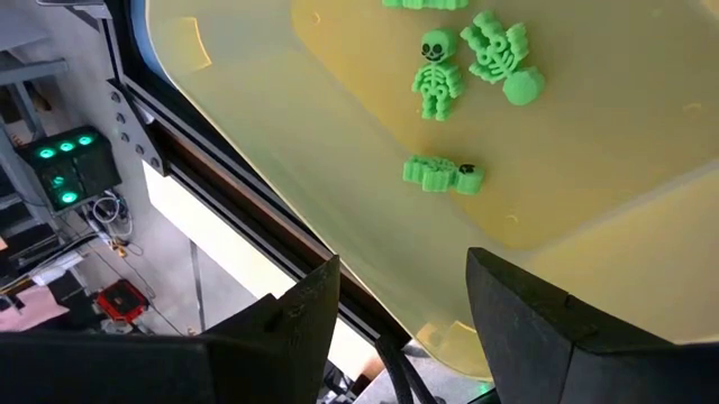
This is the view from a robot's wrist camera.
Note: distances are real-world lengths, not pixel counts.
How long would a straight line from pixel x=476, y=69 to pixel x=117, y=93 be? No need to be exact.

Around 0.28m, point to point.

depth from camera for pixel x=487, y=62
No need to be exact.

Looks like 0.13m.

What's the depth of pixel x=476, y=69 in this frame? No need to be exact.

That's 0.13m.

